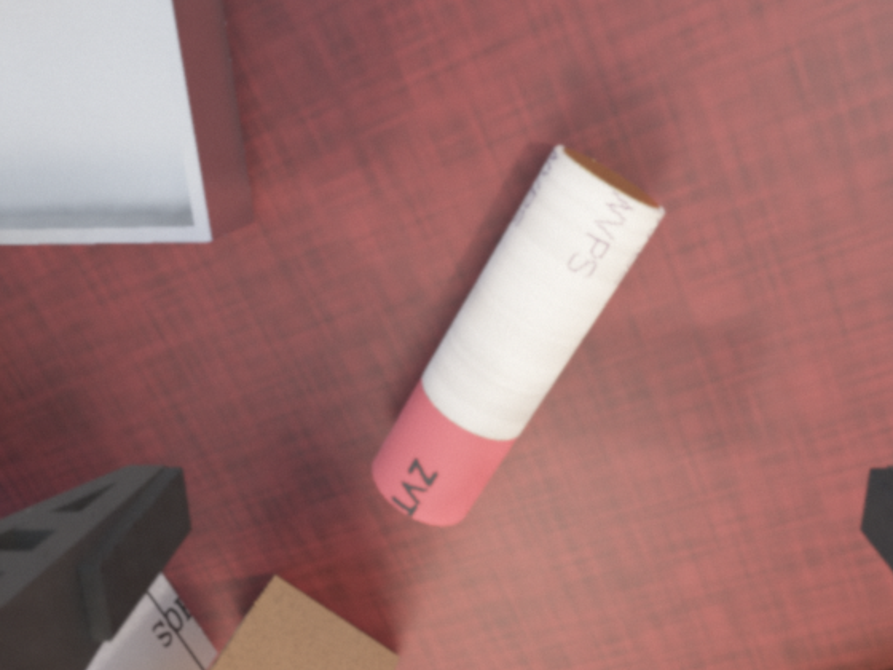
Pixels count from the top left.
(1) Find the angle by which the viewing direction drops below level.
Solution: 67 deg.
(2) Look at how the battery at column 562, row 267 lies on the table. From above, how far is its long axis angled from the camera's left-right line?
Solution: 62 deg.
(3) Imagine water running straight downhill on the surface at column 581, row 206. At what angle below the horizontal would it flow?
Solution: 13 deg.
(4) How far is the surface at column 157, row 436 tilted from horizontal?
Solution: 0 deg.
